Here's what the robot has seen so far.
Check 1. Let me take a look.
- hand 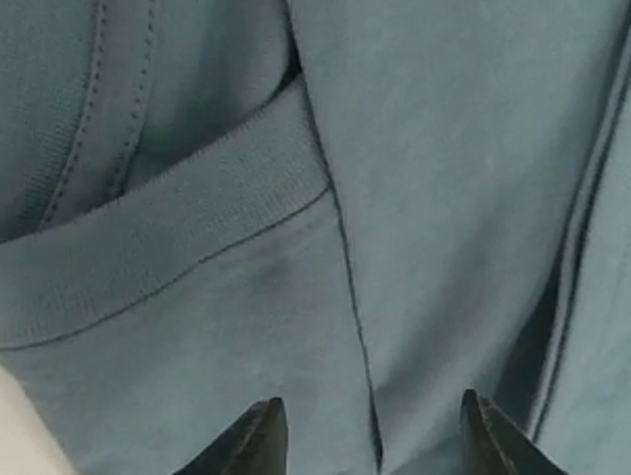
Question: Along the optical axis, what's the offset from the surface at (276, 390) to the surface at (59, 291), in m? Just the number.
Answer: -0.031

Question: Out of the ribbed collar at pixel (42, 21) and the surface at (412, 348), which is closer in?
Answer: ribbed collar at pixel (42, 21)

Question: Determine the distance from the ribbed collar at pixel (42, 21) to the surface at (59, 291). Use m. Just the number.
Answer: 0.046

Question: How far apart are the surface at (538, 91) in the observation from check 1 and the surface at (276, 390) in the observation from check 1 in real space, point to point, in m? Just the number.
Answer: 0.088

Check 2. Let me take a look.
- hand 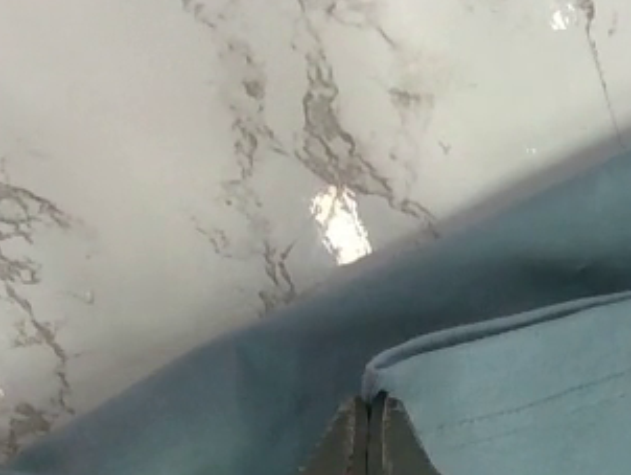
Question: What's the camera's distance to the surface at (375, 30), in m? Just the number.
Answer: 0.187

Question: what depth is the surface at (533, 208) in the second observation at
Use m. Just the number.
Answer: 0.195

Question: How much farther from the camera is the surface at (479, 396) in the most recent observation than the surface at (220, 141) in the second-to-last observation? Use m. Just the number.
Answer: 0.024

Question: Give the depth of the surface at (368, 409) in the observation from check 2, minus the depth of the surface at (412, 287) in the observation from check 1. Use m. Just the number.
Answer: -0.047

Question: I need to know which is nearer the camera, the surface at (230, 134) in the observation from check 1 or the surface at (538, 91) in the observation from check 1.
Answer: surface at (230, 134) in the observation from check 1

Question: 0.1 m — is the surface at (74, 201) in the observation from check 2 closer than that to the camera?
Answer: No

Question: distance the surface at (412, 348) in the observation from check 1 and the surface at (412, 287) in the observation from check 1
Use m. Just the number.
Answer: 0.015

